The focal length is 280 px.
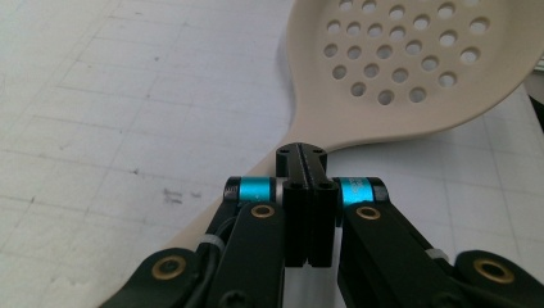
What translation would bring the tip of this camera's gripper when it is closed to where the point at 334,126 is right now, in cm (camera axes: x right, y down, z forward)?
(1.6, -1.9, 0.1)

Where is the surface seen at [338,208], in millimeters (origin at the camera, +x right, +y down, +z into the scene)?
(18, 15, 76)

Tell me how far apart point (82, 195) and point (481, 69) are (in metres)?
0.160

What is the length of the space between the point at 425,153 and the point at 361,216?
0.077 meters

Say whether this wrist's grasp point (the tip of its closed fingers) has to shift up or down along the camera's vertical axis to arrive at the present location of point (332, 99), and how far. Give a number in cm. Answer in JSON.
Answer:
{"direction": "up", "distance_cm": 3.2}

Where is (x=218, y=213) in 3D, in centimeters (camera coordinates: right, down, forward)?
(-1.4, 1.6, 7.3)

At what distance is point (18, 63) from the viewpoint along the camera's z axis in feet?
0.496

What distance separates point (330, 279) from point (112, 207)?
89 mm

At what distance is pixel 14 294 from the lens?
0.096 meters

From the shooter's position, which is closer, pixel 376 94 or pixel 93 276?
pixel 93 276

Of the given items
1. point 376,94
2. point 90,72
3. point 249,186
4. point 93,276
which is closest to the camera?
point 249,186

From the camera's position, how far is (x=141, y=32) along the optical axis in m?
0.165

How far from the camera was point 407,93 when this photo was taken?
0.369 feet

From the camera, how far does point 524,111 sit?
140 mm

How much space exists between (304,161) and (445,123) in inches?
2.01

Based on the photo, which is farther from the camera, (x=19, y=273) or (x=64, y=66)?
(x=64, y=66)

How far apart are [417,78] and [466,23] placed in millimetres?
24

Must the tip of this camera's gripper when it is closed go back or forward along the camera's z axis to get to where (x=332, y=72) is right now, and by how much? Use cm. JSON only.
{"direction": "forward", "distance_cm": 2.0}

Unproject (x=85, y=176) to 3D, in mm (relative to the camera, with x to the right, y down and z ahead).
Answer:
(-80, 10, 118)

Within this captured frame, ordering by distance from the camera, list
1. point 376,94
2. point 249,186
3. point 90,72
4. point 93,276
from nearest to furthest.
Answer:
point 249,186 < point 93,276 < point 376,94 < point 90,72

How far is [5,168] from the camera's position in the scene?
120mm

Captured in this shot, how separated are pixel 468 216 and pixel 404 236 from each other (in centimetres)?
7.2

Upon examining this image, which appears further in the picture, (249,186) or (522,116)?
(522,116)

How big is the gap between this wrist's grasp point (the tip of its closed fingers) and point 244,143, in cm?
2.9

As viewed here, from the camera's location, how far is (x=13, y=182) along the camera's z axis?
0.117m

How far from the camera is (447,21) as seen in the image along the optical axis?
0.102 metres

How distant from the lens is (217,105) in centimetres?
13.8
